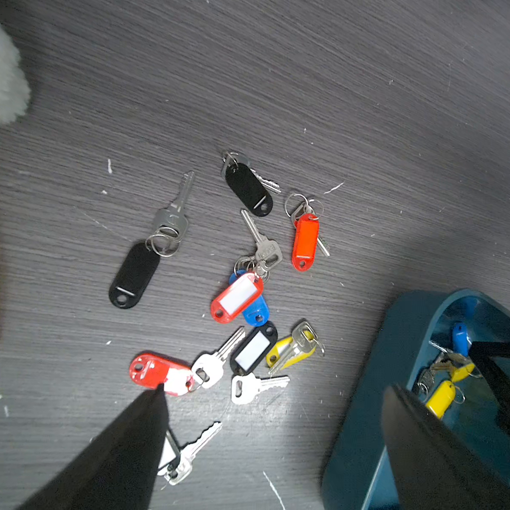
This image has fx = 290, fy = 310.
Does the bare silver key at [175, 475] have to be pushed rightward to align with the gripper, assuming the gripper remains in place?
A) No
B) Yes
B) Yes
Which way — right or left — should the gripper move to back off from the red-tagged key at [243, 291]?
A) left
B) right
B) right
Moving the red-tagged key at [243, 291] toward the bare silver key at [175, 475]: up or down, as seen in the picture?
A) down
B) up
A) down
